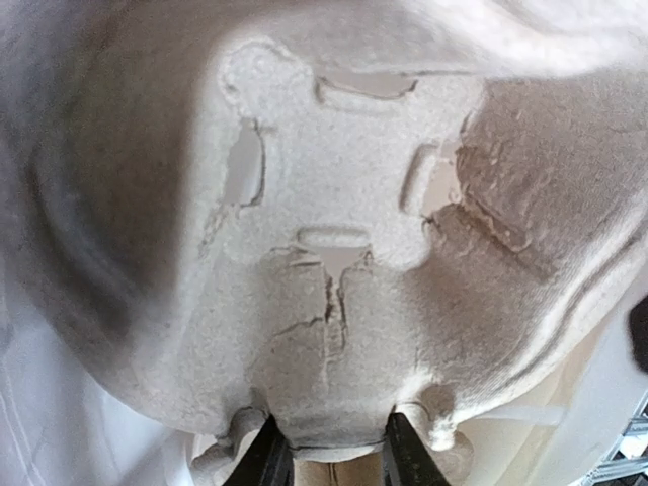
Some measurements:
> depth of the spot at (394, 456)
Tell me briefly.
0.072m or so.
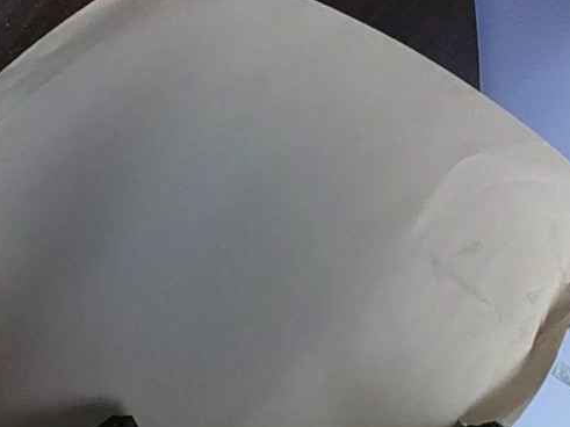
> depth of the spot at (473, 36)
Tell me briefly.
0.518m or so.
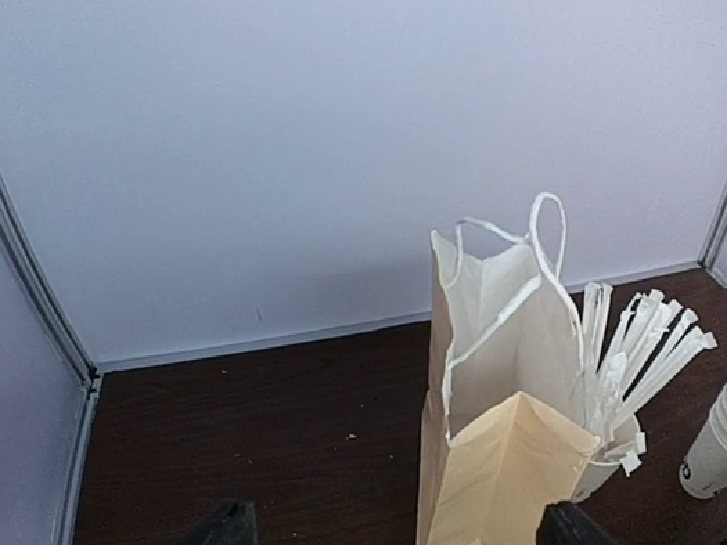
> depth of the spot at (53, 161)
Tell me briefly.
0.482m or so.
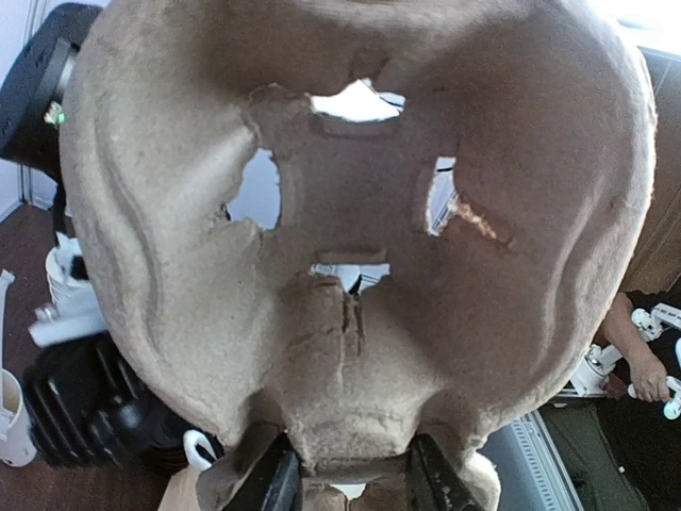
> depth of the spot at (546, 369)
Tell me briefly.
0.065m or so.
